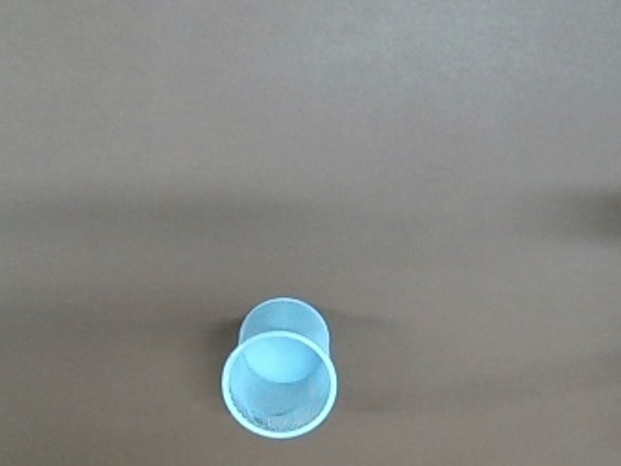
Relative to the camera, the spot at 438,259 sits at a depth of 64cm.
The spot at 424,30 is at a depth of 60cm.
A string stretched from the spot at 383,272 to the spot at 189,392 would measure 21cm.
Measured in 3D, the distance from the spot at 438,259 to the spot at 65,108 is 35cm.
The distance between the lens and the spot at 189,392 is 66cm.
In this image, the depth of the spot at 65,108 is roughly 61cm.
